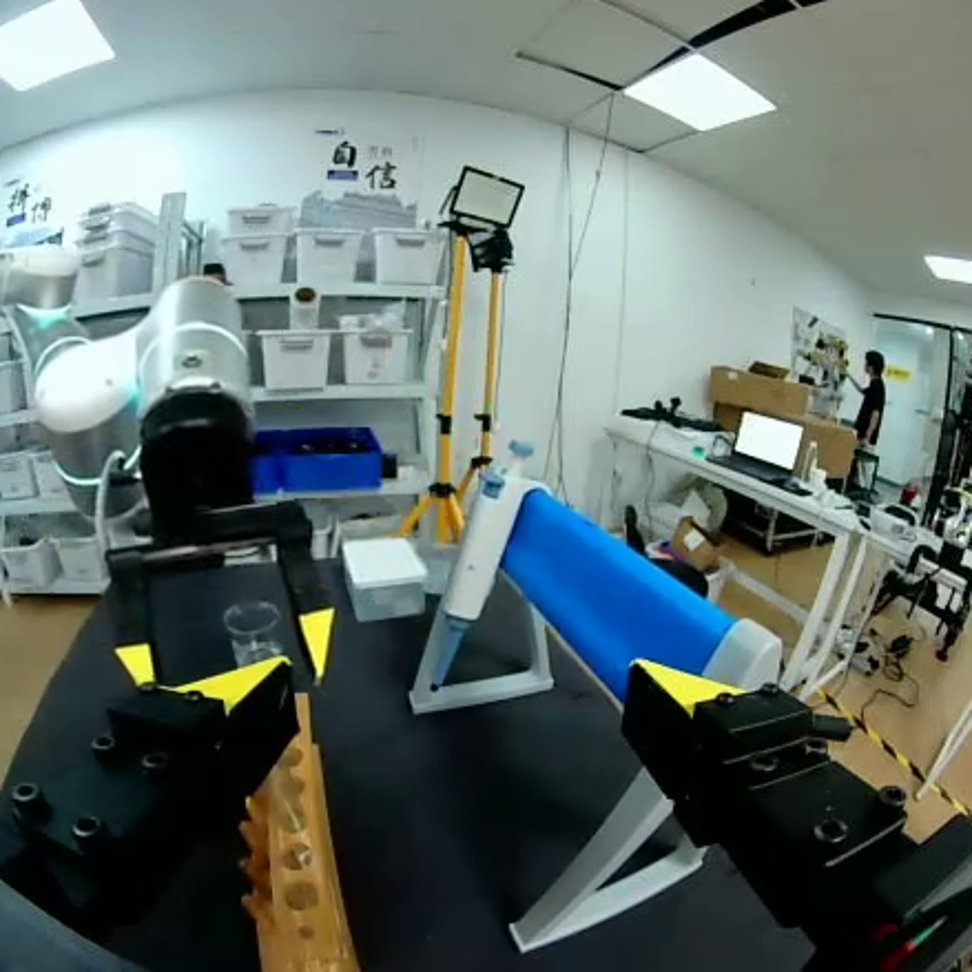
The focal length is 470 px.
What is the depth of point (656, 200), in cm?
243.7
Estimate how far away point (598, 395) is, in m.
2.75
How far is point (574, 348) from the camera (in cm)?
260.5
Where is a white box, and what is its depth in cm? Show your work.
Location: (388, 572)
Edge pixels: (348, 583), (425, 570)
Apparent size = √((425 − 348)² + (583 − 570)²) = 78 px
Real size ≈ 10.7 cm
Distance from the camera = focal length × real size ÷ apparent size = 470 × 10.7 ÷ 78 = 64.5 cm
